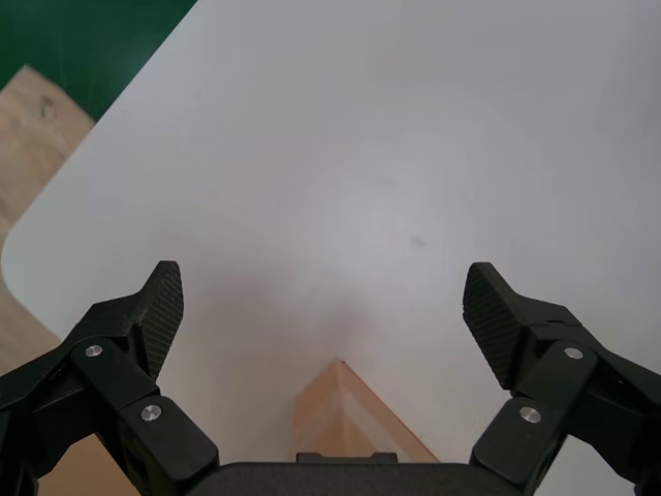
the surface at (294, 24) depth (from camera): 35.6 centimeters
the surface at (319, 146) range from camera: 35.5 centimeters
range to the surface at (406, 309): 36.0 centimeters
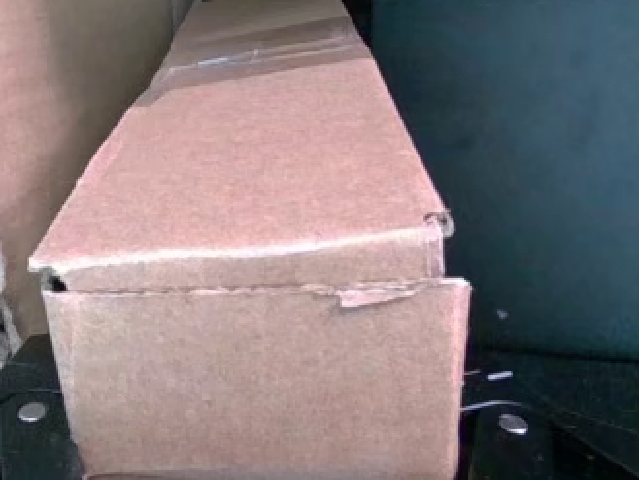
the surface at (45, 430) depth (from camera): 11.8 centimeters
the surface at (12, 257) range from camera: 24.0 centimeters
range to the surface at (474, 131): 41.1 centimeters
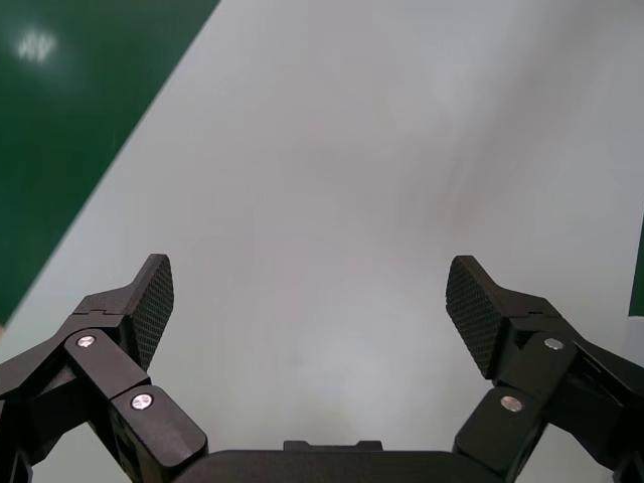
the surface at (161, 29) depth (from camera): 49.8 centimeters
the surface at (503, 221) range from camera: 45.0 centimeters
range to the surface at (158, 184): 43.1 centimeters
